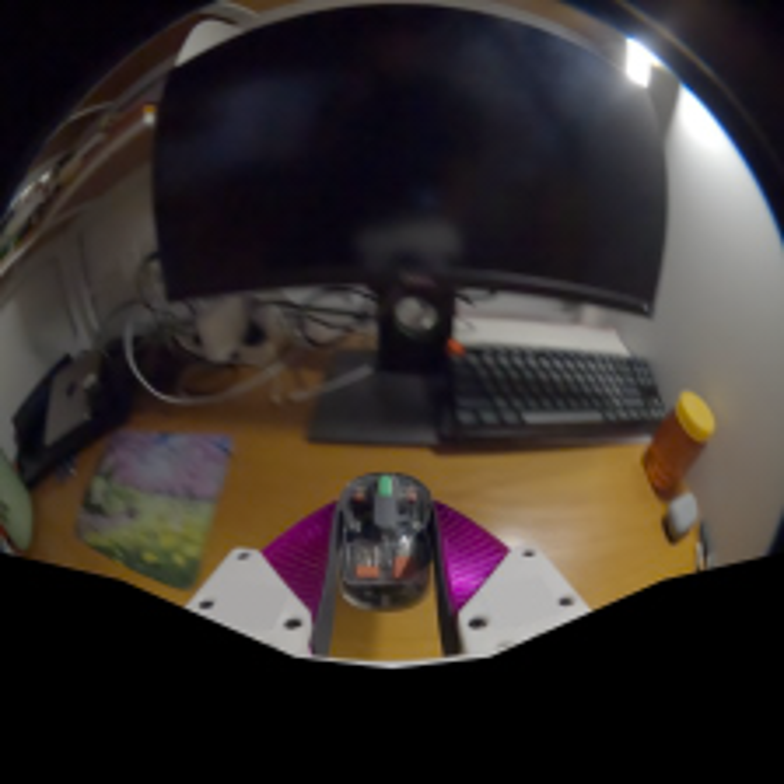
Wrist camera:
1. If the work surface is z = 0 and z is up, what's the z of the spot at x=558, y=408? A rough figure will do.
It's 52 mm up.
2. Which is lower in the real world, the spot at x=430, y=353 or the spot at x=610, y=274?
The spot at x=430, y=353 is lower.
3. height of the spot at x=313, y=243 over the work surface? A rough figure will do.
Its height is 221 mm.
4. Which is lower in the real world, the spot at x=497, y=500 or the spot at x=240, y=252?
The spot at x=497, y=500 is lower.
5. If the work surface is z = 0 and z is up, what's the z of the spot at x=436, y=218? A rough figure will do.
It's 241 mm up.
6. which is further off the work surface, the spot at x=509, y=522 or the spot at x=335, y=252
The spot at x=335, y=252 is higher.
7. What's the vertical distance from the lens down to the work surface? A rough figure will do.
The camera is at 277 mm.
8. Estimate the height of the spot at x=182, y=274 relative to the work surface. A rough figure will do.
It's 211 mm up.
